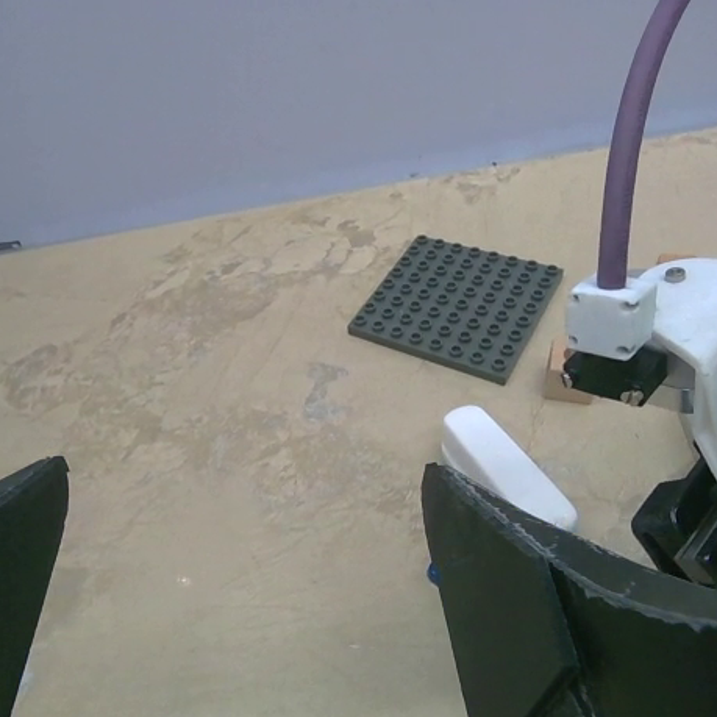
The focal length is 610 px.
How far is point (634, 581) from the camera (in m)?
0.08
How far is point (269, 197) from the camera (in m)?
0.66
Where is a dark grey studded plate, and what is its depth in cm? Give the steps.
Location: (453, 306)
Opposite edges: (386, 277), (534, 327)
Size in pixels = sqrt((534 - 386)^2 + (327 - 277)^2) = 156 px
True size ≈ 12.4 cm
Distance from the camera = focal length * true size / size in pixels = 610 * 12.4 / 156 = 48.5 cm
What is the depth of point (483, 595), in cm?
10.7
